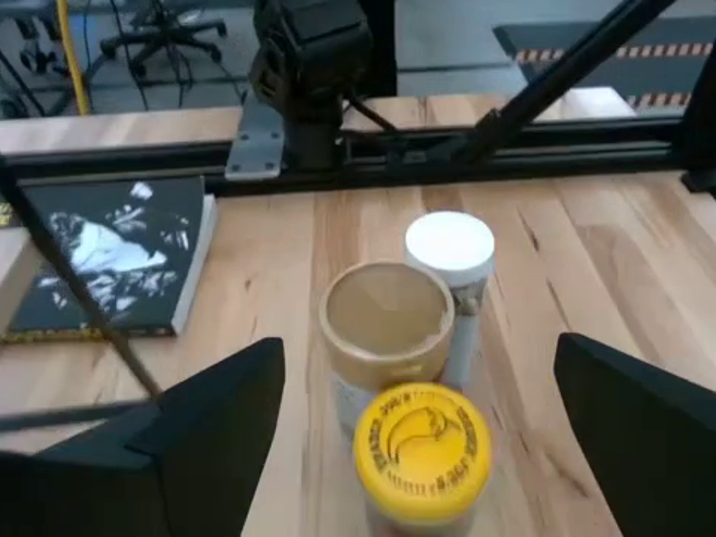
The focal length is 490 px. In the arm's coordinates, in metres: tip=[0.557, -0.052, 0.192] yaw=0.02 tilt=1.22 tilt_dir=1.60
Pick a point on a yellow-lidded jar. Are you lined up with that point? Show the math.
Yellow-lidded jar: at (424, 440)
Going straight down, the gripper lands at: (423, 499)
Gap right in the picture ~ 0.002 m
Gap up in the picture ~ 0.019 m
Picture right, in the arm's axes = (cos(yaw), sin(yaw)) = (cos(0.02), sin(0.02)) = (1.000, 0.020)
Picture up, in the arm's axes = (-sin(yaw), cos(yaw)) = (-0.020, 1.000)
Move = gap right * picture right + gap up * picture up = 0.002 * (1.000, 0.020) + 0.019 * (-0.020, 1.000) = (0.002, 0.019) m
Goal = tip + move = (0.557, -0.052) + (0.002, 0.019) = (0.559, -0.033) m
Length of the move = sqrt(0.002**2 + 0.019**2) = 0.019 m
Lined up (within 0.02 m)? 0.019 < 0.02, so yes
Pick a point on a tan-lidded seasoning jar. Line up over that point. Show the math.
Tan-lidded seasoning jar: at (387, 308)
Going straight down, the gripper lands at: (423, 499)
Gap right in the picture ~ -0.010 m
Gap up in the picture ~ 0.081 m
Picture right, in the arm's axes = (cos(yaw), sin(yaw)) = (cos(0.02), sin(0.02)) = (1.000, 0.020)
Picture up, in the arm's axes = (-sin(yaw), cos(yaw)) = (-0.020, 1.000)
Move = gap right * picture right + gap up * picture up = -0.010 * (1.000, 0.020) + 0.081 * (-0.020, 1.000) = (-0.012, 0.081) m
Goal = tip + move = (0.557, -0.052) + (-0.012, 0.081) = (0.545, 0.029) m
Length of the move = sqrt((-0.012)**2 + 0.081**2) = 0.082 m
Already lined up (within 0.02 m)? 0.082 >= 0.02, so no
